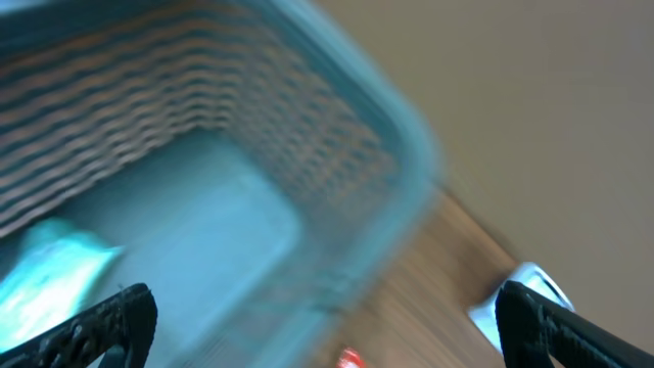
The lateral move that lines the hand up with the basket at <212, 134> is 17.2 cm left.
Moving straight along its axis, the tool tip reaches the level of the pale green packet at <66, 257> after 21.1 cm.
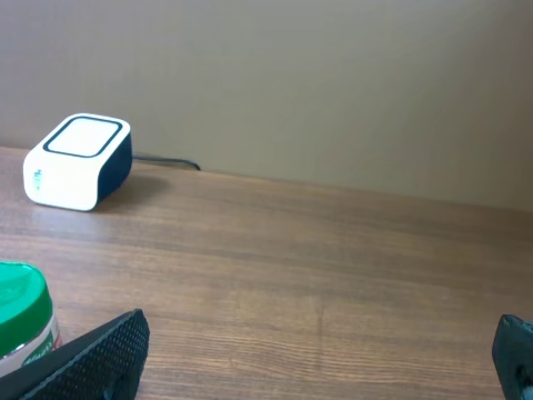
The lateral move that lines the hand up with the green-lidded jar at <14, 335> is 17.5 cm left.
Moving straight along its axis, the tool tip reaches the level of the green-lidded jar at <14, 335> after 8.0 cm.
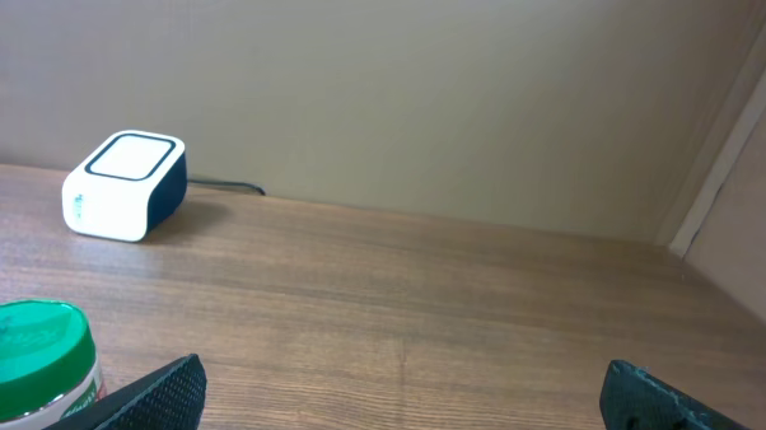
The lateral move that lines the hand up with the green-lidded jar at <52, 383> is 17.5 cm left.
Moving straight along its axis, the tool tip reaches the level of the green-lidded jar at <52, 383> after 8.0 cm.
